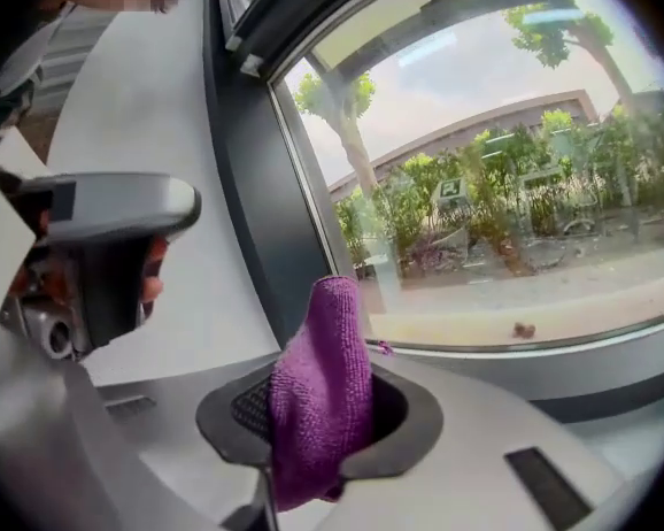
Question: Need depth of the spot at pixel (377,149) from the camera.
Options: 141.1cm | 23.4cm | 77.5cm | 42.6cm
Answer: 23.4cm

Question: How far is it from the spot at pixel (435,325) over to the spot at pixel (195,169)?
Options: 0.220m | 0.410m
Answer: 0.410m

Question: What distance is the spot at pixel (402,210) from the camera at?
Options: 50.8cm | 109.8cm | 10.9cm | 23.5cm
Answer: 23.5cm

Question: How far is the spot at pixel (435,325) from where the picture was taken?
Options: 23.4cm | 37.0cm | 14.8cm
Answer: 23.4cm

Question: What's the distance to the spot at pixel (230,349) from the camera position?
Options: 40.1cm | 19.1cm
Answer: 19.1cm

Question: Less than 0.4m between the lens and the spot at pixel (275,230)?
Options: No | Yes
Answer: Yes

